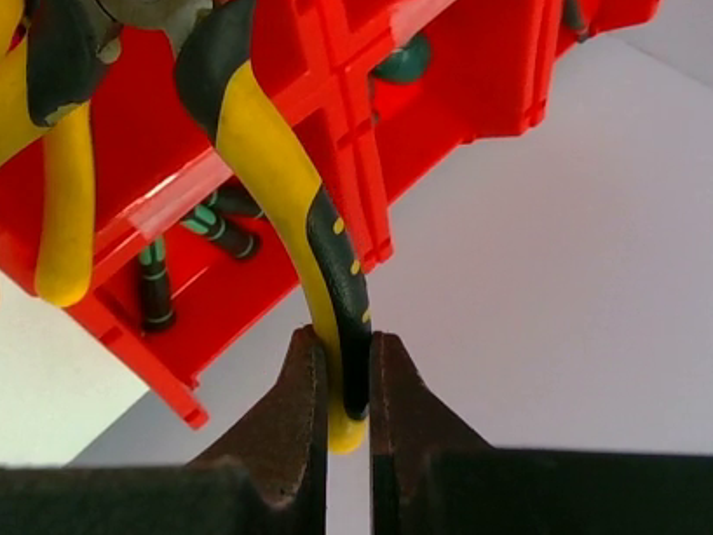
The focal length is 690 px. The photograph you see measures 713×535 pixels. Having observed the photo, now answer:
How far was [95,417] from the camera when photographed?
39.7 cm

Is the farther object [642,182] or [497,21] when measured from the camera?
[642,182]

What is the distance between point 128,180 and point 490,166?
1.145 feet

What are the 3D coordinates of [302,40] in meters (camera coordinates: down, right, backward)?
(-0.071, -0.017, -0.211)

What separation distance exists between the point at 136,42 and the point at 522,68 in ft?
0.634

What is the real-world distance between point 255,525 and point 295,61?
19.4 centimetres

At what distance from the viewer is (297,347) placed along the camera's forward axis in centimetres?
12.8

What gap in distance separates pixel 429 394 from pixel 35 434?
328mm

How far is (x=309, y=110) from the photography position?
9.25 inches

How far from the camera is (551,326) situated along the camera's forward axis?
44.5 cm

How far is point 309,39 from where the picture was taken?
0.697 feet

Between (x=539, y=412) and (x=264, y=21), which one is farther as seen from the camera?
(x=539, y=412)

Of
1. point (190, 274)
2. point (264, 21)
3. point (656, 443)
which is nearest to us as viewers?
point (264, 21)

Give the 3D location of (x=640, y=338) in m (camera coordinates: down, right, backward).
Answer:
(0.045, 0.180, -0.435)

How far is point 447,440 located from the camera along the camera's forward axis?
0.086m

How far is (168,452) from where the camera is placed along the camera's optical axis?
421 millimetres

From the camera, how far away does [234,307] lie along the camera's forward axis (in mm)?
369

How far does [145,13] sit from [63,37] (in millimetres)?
14

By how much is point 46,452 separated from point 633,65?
49.7 cm

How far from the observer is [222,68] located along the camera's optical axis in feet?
0.365

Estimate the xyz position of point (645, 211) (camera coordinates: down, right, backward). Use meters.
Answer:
(-0.039, 0.203, -0.478)

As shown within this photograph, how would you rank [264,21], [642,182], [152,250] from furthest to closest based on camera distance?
1. [642,182]
2. [152,250]
3. [264,21]

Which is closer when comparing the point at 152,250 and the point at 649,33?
the point at 152,250
